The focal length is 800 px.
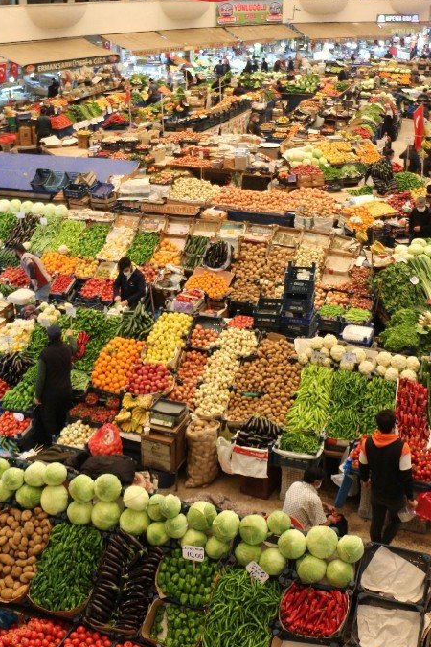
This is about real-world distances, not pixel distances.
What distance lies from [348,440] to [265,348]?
1.30 m

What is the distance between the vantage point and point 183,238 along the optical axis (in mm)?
9503

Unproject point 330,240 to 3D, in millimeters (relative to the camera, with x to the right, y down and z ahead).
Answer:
(1354, -973, 9368)

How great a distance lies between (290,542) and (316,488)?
1.80 m

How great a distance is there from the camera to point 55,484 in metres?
5.16

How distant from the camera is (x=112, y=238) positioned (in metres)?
9.54

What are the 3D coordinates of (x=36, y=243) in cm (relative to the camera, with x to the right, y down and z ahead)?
(-215, -96, 961)

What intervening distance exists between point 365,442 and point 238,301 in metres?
2.91

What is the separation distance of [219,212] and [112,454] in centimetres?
433

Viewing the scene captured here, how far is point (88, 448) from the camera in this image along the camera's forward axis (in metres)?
6.34

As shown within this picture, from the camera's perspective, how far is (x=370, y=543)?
5.05 meters

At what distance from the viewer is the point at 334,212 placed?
10.6 m

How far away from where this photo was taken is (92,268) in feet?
30.0

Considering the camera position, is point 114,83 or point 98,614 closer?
point 98,614

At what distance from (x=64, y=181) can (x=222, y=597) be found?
733 centimetres

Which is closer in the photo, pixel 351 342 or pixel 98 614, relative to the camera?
pixel 98 614

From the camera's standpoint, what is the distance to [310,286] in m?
7.88

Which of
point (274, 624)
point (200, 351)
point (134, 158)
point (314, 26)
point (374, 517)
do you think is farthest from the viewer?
point (314, 26)

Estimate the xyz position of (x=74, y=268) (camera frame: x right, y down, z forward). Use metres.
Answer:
(-1.62, -0.63, 9.19)

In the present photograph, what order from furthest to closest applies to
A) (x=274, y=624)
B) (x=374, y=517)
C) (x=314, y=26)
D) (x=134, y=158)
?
(x=314, y=26) → (x=134, y=158) → (x=374, y=517) → (x=274, y=624)

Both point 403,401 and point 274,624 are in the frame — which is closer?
point 274,624

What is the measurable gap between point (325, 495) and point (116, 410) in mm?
1922

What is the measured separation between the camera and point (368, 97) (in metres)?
22.5
